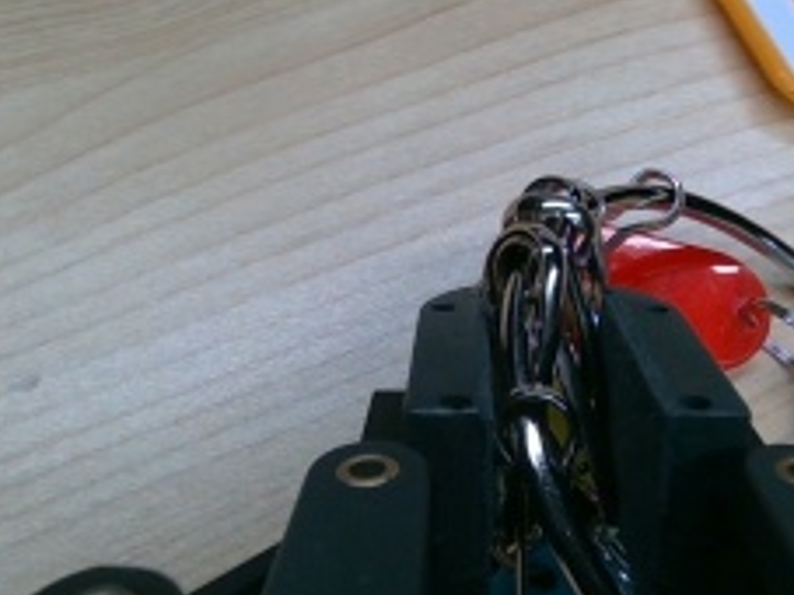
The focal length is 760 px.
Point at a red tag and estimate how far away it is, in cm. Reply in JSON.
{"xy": [694, 278], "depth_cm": 11.3}
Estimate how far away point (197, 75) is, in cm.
14.4
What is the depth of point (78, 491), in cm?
11.3
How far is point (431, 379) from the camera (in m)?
0.083
